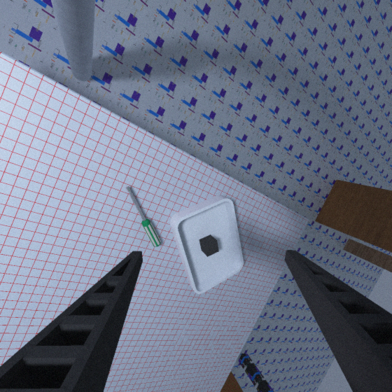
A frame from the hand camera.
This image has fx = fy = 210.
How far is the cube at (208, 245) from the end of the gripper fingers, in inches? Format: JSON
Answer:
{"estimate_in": 14.1}
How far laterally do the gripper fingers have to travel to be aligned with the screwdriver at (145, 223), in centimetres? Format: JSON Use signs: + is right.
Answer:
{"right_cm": -10.5}
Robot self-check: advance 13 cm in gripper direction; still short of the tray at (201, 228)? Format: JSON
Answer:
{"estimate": true}
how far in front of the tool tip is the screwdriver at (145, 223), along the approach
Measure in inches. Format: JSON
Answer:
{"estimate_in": 10.4}
